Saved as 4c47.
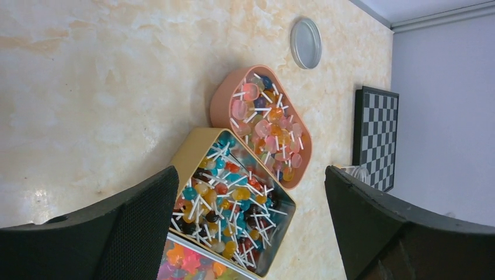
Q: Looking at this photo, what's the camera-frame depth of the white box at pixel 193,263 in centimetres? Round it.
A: 28 cm.
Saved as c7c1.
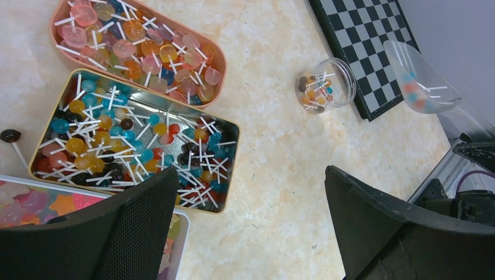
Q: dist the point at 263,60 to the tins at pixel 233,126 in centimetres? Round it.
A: 16 cm.
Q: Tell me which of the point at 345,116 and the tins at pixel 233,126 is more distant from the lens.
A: The point at 345,116.
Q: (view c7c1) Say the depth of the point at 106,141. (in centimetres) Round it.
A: 27 cm.
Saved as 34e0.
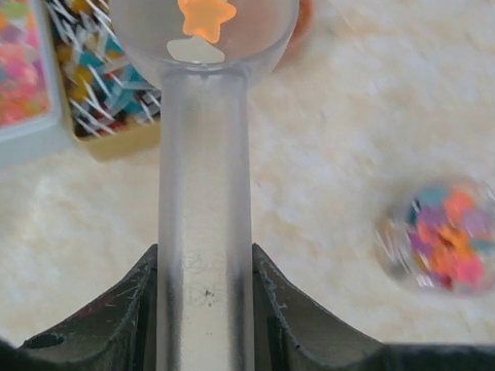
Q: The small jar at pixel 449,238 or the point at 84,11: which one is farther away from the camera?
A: The point at 84,11.
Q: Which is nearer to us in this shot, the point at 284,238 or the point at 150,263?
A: The point at 150,263.
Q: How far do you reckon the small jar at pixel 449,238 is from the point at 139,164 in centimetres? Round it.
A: 25 cm.
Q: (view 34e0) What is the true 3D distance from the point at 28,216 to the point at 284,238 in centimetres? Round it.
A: 22 cm.
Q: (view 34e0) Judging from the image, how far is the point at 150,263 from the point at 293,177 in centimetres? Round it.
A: 27 cm.
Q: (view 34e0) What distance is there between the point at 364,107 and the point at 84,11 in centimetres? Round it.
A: 26 cm.
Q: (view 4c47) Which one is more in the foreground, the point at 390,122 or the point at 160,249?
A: The point at 160,249.
